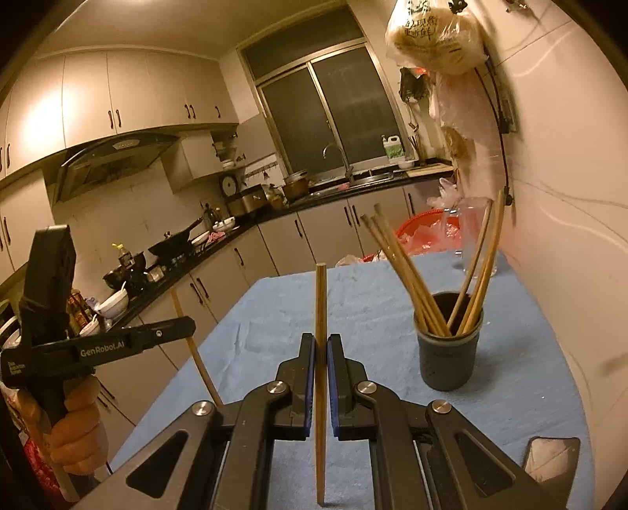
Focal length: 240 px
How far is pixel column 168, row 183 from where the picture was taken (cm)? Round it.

156

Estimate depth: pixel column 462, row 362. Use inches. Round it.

9

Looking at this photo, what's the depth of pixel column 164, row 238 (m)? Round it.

1.52

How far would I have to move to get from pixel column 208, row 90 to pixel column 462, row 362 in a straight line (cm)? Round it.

241

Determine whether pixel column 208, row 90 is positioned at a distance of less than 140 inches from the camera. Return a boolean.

true

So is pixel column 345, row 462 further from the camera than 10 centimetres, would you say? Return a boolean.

true

